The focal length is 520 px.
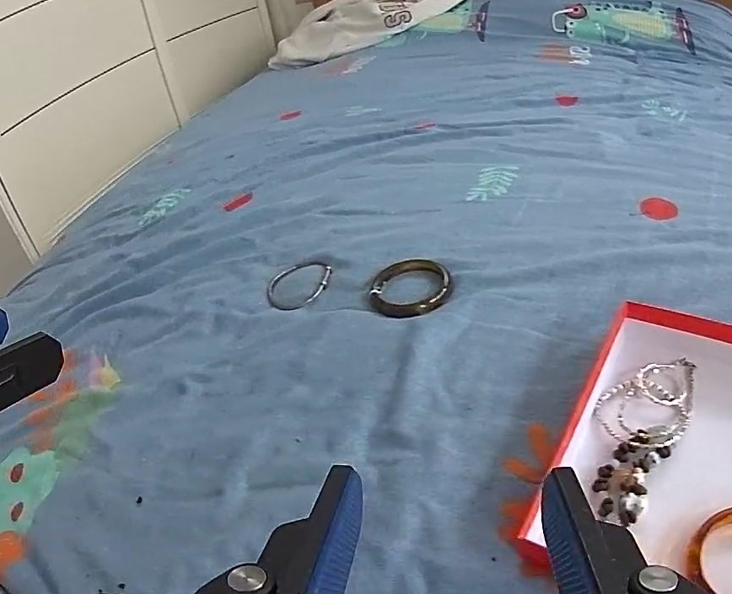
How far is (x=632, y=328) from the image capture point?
0.36 metres

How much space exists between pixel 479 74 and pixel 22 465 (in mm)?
1036

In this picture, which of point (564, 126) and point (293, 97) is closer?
point (564, 126)

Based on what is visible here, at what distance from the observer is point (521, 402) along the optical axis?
35.0 centimetres

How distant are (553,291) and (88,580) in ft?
1.51

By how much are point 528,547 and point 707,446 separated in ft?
0.48

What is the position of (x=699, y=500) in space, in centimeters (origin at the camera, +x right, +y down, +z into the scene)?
(20.3, 12.4, 25.4)

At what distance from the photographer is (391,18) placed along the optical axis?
1.38 metres

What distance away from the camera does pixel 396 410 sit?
0.37 m

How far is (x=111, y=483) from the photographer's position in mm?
395

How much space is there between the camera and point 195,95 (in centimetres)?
172.7

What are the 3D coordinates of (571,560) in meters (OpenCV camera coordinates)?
(0.036, 0.047, 0.079)

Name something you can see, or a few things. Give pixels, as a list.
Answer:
- beaded strand [629, 476]

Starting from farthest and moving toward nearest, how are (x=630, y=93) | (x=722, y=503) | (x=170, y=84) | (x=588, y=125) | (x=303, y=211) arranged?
1. (x=170, y=84)
2. (x=630, y=93)
3. (x=588, y=125)
4. (x=303, y=211)
5. (x=722, y=503)

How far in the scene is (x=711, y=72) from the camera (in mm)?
894

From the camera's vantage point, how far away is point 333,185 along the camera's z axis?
68.9 centimetres

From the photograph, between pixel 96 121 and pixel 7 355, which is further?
pixel 96 121

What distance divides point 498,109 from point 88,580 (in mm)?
843
